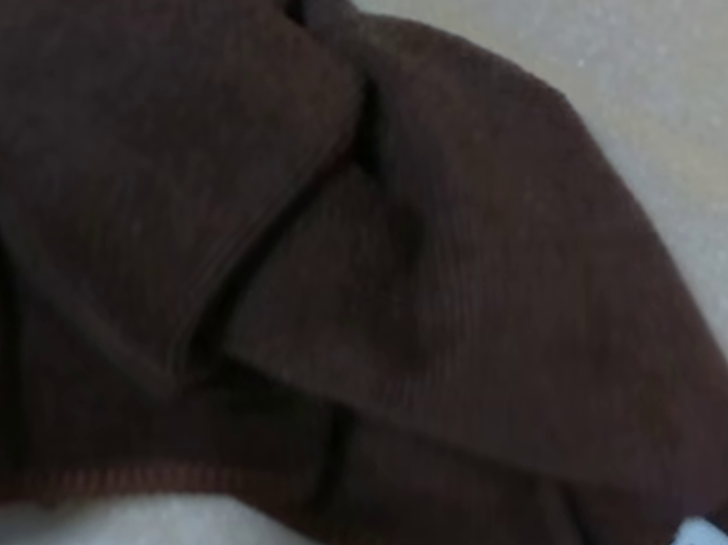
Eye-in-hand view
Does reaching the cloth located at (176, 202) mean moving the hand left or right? left
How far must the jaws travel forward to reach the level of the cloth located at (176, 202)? 4.8 centimeters
